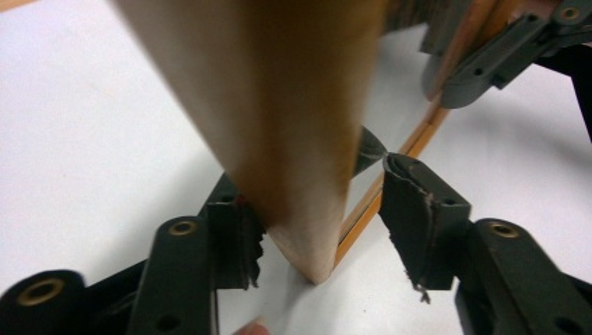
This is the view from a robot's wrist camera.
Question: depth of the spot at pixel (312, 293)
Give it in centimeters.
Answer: Around 14.7 cm.

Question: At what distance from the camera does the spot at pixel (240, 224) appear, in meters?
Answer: Around 0.075 m.

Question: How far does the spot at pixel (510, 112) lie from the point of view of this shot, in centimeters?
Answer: Around 27.5 cm.

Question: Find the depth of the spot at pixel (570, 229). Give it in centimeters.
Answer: Around 19.5 cm.

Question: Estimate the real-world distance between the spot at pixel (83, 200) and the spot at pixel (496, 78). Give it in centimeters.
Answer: Around 20.7 cm.

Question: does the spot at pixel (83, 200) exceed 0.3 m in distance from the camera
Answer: No.

